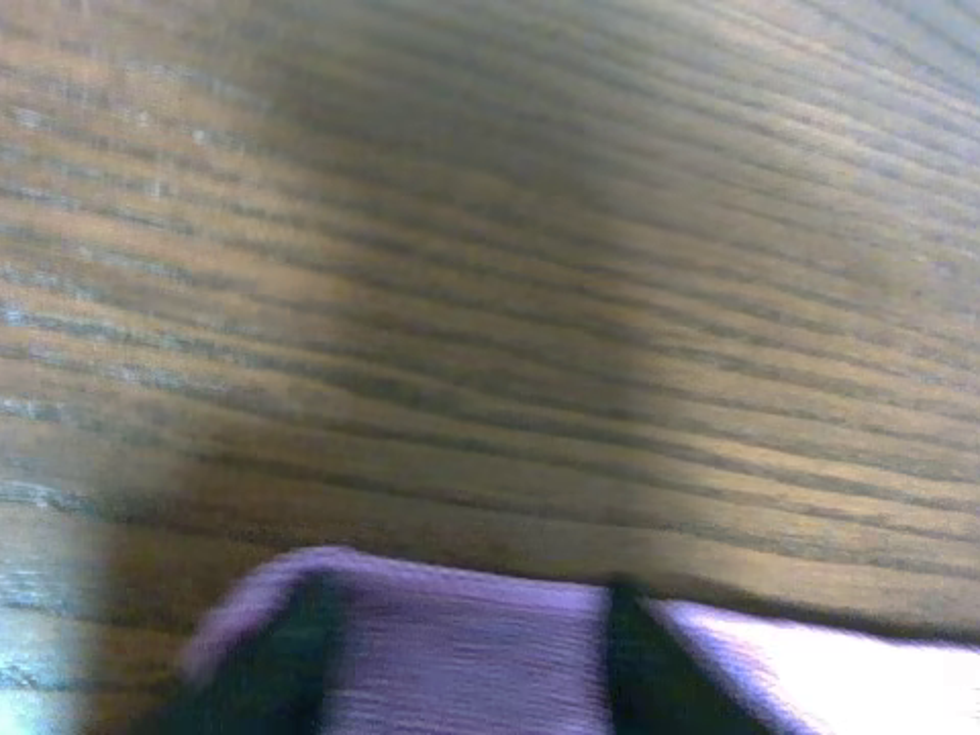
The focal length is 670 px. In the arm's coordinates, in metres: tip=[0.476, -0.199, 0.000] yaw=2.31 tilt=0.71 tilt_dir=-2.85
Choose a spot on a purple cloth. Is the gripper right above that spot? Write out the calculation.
Purple cloth: at (474, 646)
Spot straight below the gripper: (435, 597)
Error right in the picture ≈ 0.006 m
Error up in the picture ≈ -0.008 m
Picture right, in the arm's axes = (cos(yaw), sin(yaw)) = (cos(2.31), sin(2.31)) = (-0.674, 0.739)
Picture up, in the arm's axes = (-sin(yaw), cos(yaw)) = (-0.739, -0.674)
Move = error right × picture right + error up × picture up = 0.006 × (-0.674, 0.739) + (-0.008) × (-0.739, -0.674) = (0.002, 0.010) m
Target = tip + move = (0.476, -0.199) + (0.002, 0.010) = (0.478, -0.189) m
Distance to move = √(0.002² + 0.010²) = 0.010 m
Lined up (within 0.02 m)? 0.010 < 0.02, so yes
